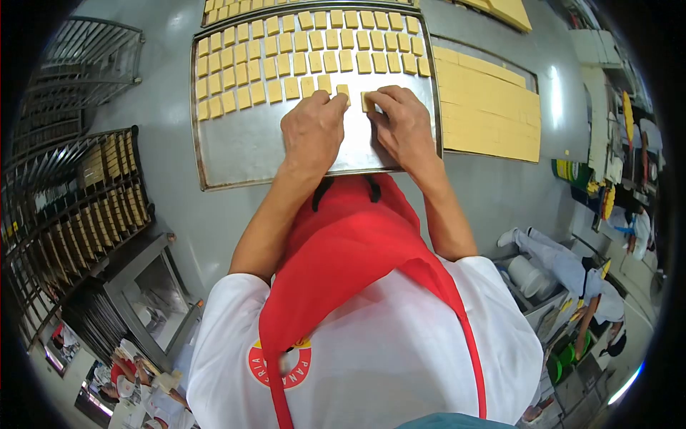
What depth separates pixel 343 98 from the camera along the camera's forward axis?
0.915 feet

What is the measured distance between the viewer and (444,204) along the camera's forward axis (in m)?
0.311

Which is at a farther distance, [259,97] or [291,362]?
[259,97]

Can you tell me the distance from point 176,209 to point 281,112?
1507mm

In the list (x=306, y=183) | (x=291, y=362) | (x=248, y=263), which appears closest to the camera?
(x=291, y=362)

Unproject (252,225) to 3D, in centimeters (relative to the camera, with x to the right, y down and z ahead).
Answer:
(-13.1, 0.6, 33.0)

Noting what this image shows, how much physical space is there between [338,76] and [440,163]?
0.212 meters

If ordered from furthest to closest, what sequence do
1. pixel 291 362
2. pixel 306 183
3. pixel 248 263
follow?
pixel 248 263, pixel 306 183, pixel 291 362

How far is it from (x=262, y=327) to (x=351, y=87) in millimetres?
366

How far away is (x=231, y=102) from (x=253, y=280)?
0.291m

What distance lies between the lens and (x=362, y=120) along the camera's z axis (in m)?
0.335

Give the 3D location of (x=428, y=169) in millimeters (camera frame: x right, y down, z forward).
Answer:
(130, -74, 285)

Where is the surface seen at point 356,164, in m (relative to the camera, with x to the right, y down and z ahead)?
(0.035, -0.097, 0.366)

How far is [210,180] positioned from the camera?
1.189 ft

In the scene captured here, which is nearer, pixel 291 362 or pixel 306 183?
pixel 291 362

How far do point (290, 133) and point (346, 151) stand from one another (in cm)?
11.8

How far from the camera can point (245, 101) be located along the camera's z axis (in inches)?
11.98

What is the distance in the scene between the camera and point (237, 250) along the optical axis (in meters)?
0.343

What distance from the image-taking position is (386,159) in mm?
362

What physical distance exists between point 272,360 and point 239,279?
14.2cm

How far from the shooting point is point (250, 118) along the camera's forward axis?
321 mm

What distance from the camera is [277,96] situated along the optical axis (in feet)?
1.006
